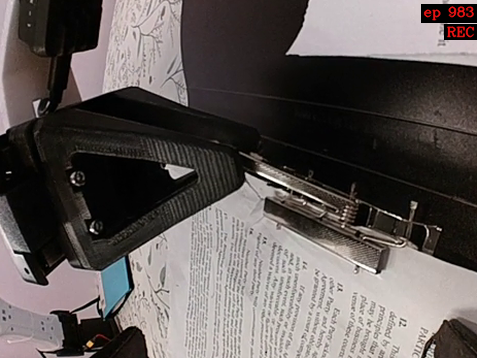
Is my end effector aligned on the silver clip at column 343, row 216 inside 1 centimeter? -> No
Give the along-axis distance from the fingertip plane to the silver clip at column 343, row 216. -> Around 4.0 centimeters
